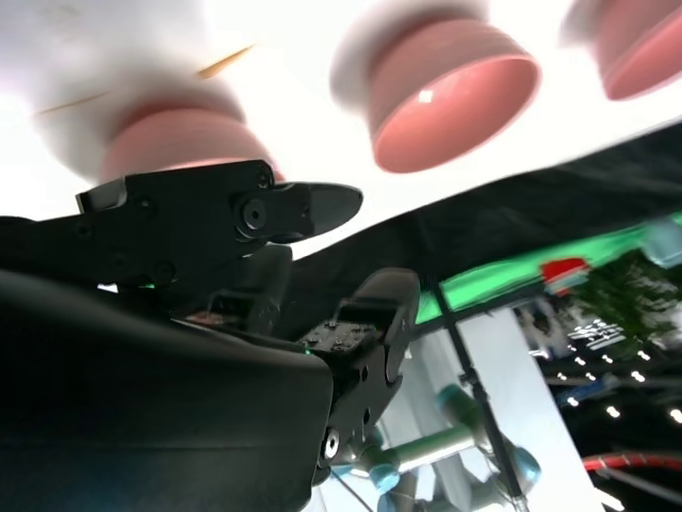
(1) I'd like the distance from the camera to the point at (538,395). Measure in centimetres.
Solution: 187.8 cm
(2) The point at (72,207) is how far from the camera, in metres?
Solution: 0.306 m
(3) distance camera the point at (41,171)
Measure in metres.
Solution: 0.263 m
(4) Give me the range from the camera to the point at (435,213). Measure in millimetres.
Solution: 848 mm
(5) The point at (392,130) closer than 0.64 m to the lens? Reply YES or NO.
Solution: YES
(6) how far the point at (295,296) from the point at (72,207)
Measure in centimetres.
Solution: 63.9 cm
